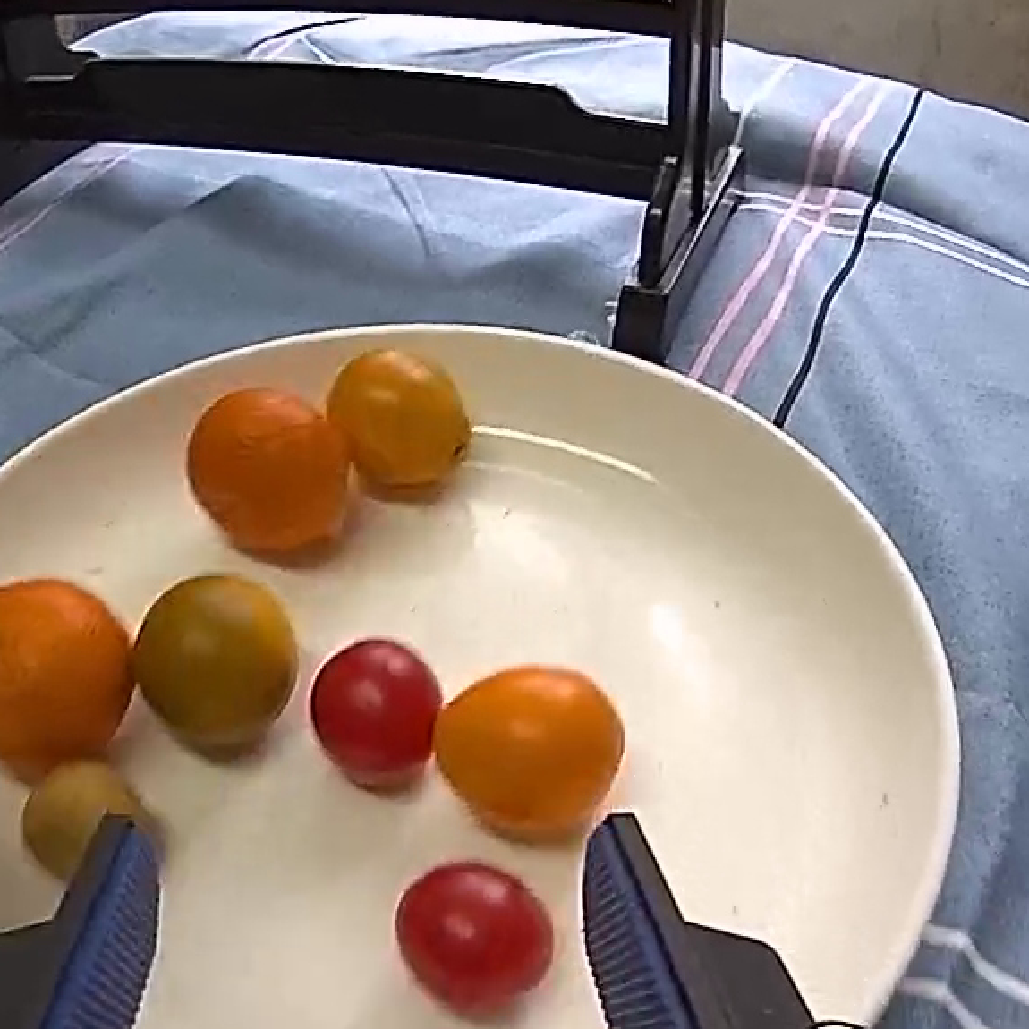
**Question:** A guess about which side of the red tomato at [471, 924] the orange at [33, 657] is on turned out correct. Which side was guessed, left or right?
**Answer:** left

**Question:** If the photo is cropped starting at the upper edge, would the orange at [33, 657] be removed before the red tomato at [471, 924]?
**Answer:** yes

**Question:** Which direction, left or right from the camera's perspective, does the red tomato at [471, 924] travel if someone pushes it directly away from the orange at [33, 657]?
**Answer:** right

